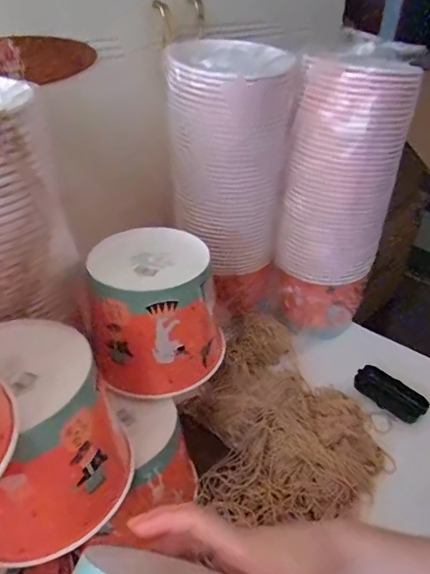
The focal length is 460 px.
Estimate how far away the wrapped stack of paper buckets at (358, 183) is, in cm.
70.2
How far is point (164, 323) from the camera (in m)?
0.458
